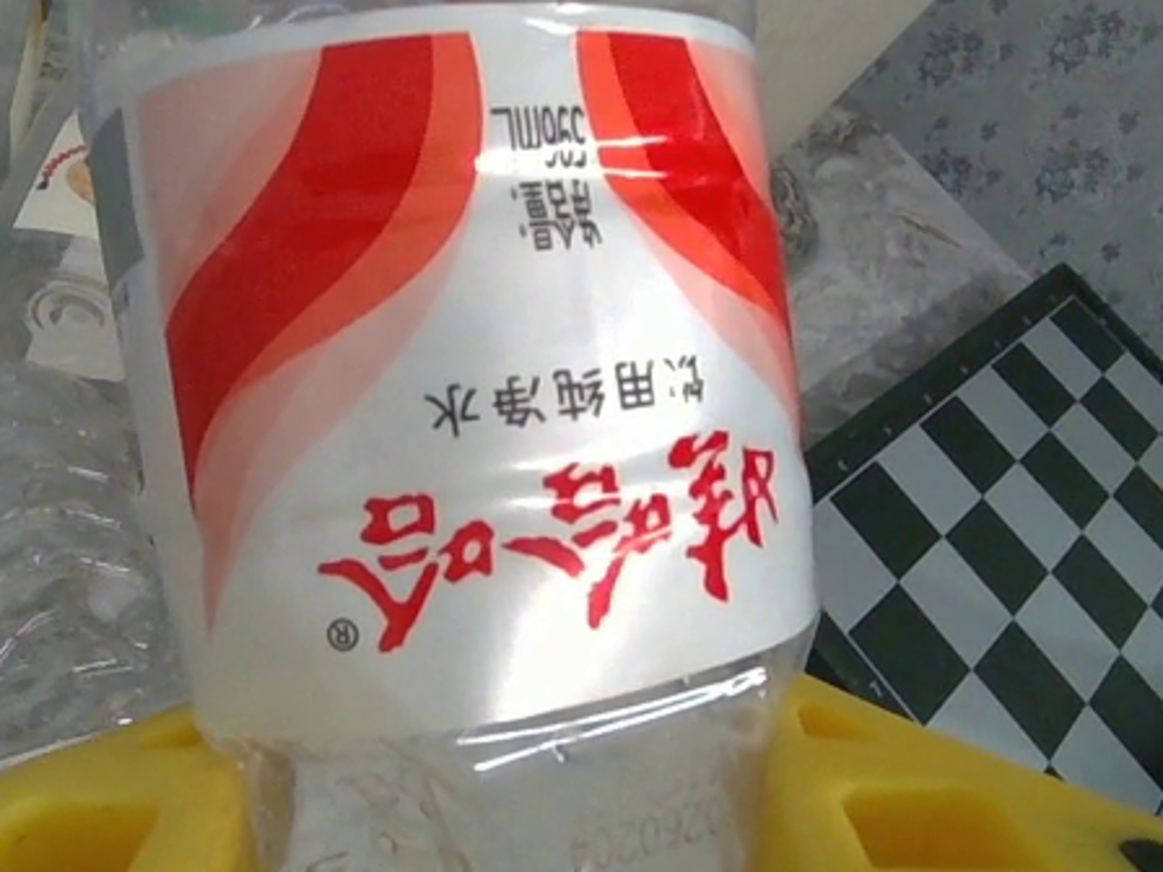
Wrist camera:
With respect to the red-and-white label, where is the black-and-white checkerboard at (1055, 551) in depth from the camera: farther or closer? Answer: farther
In the camera image, is the black-and-white checkerboard at (1055, 551) up or down from the red-and-white label? Answer: down
Does the red-and-white label exceed the width that fits between gripper fingers opened to 10cm? (yes/no) Answer: No
Going by the photo, to move the red-and-white label to where the black-and-white checkerboard at (1055, 551) is, would you go right or left? Answer: right
